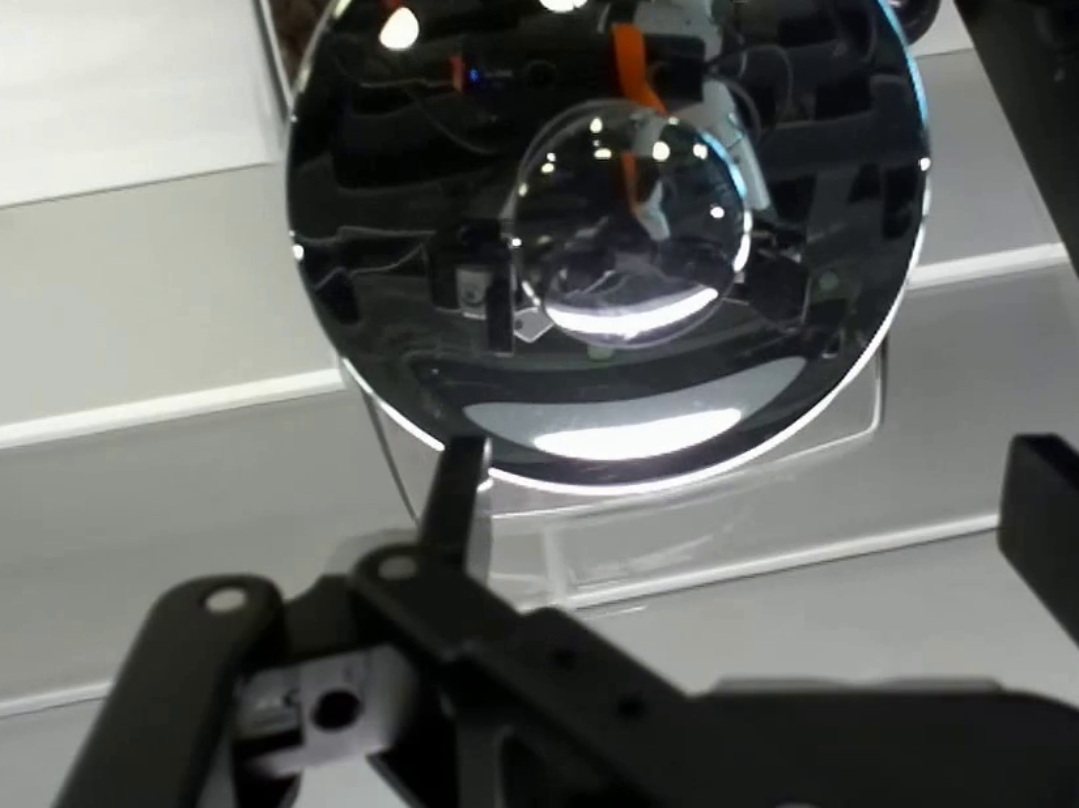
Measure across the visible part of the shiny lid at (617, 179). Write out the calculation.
True size ≈ 12.1 cm
Endpoints: (288, 179), (925, 179)
Size in the image = 925 - 288 = 637 px
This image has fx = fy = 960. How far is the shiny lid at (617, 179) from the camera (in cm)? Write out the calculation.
Depth = focal length × true size / size in the image = 960 × 12.1 / 637 = 18.2 cm
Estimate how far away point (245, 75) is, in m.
0.352
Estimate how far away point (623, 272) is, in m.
0.184
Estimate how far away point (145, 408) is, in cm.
36.7
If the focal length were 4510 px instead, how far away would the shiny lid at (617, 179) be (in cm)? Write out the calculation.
Depth = focal length × true size / size in the image = 4510 × 12.1 / 637 = 85.7 cm
